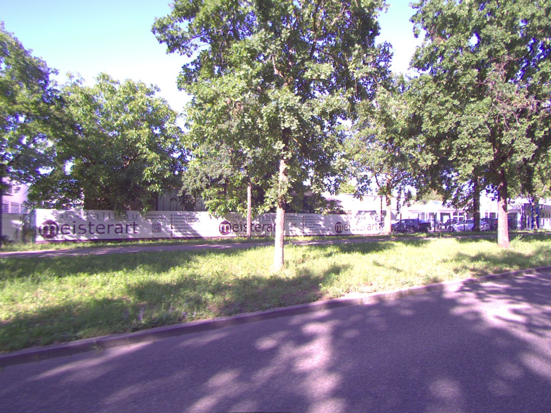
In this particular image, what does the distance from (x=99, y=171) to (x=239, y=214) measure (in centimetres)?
918

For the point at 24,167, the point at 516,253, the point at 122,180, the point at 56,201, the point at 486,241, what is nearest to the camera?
the point at 516,253

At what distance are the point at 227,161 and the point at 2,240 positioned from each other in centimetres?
1122

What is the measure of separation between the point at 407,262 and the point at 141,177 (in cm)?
1428

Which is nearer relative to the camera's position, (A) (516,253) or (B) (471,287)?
(B) (471,287)

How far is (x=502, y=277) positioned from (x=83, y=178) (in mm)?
18760

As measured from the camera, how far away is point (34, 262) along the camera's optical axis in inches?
344

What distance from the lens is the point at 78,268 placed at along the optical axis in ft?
27.1

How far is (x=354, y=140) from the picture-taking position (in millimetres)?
23632

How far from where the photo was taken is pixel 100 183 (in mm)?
20217

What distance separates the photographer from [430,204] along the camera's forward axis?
7462 centimetres

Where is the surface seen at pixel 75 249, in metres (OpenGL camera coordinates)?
(-6.80, -1.41, -11.21)

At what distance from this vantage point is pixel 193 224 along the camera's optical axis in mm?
21204

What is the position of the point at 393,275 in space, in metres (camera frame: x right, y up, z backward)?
(2.63, -1.49, -7.69)

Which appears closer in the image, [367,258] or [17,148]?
[367,258]

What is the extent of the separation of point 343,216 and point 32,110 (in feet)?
71.8

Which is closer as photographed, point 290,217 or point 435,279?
point 435,279

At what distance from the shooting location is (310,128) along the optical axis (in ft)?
26.5

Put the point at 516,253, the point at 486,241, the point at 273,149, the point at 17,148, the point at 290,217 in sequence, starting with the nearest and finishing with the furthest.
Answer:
the point at 273,149 → the point at 516,253 → the point at 17,148 → the point at 486,241 → the point at 290,217

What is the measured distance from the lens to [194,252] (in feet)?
37.1

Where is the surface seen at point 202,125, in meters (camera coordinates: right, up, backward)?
(-1.95, 2.07, -8.93)

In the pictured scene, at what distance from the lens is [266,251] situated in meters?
11.6

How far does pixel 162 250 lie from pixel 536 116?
610 inches
